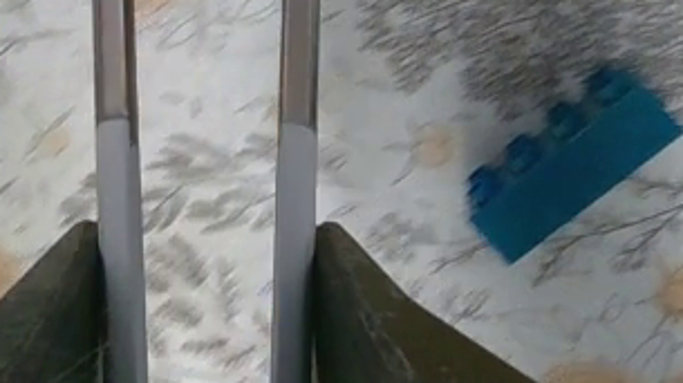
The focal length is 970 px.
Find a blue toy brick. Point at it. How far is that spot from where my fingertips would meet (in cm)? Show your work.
Where the fingertips would meet: pixel (207, 238), depth ≈ 14.9 cm
Blue toy brick: pixel (563, 164), depth ≈ 27.9 cm
Forward = object depth - fingertip depth = 27.9 - 14.9 = 13.0 cm
Right of the fingertips ≈ 10.2 cm
Down from the fingertips ≈ -0.5 cm
Distance = sqrt(forward^2 + right^2 + down^2) = sqrt(13.0^2 + 10.2^2 + (-0.5)^2) = 16.5 cm
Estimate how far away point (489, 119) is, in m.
0.313
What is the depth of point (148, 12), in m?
0.334
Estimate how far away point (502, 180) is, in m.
0.298
